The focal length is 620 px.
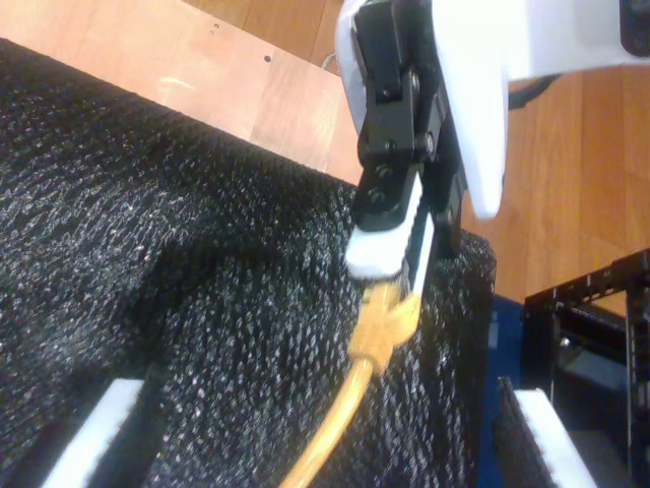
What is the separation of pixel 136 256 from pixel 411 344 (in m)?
0.241

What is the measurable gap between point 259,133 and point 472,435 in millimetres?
361

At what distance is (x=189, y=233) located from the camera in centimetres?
47.5

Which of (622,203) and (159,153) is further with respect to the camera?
(622,203)

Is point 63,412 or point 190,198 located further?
point 190,198

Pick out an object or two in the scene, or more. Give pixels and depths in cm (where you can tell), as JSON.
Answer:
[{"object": "mat", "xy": [183, 304], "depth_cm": 45.8}, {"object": "plug", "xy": [384, 320]}]

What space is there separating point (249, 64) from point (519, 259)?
1.300 meters

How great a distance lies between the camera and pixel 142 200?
1.527ft

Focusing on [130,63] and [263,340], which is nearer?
[263,340]

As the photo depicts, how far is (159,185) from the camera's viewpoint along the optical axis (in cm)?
47.5

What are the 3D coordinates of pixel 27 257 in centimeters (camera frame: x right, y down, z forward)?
(-20.5, 1.1, 42.0)

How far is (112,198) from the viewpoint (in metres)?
0.456

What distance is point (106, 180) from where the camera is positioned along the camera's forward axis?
0.457m

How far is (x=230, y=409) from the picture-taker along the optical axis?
452 mm

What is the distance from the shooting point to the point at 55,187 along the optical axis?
1.443ft

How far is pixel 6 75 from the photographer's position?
0.447 metres

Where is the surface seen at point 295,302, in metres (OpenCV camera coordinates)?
(-0.030, 0.049, 0.498)

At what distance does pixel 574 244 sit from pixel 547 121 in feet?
1.379
